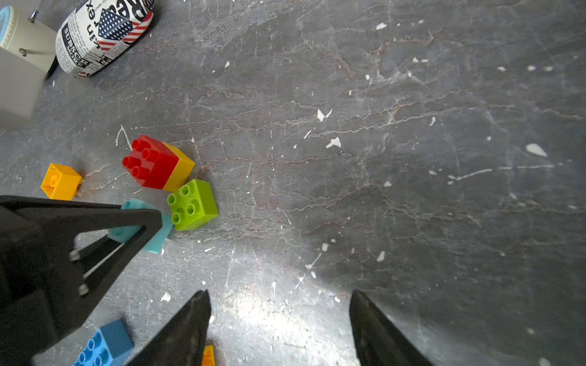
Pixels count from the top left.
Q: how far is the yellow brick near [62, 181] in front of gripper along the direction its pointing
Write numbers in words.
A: one hundred fifty millimetres
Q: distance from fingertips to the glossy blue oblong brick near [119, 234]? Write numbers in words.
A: one hundred thirty-seven millimetres
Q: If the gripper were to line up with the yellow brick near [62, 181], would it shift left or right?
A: left
